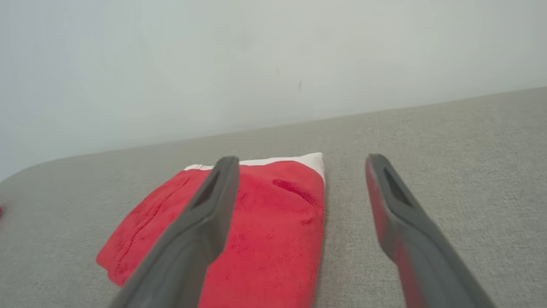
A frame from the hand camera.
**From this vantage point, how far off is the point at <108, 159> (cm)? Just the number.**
54.9

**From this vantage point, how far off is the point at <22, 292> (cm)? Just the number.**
32.9

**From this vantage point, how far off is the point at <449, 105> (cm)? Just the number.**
38.7

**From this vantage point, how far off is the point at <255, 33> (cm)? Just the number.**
54.8

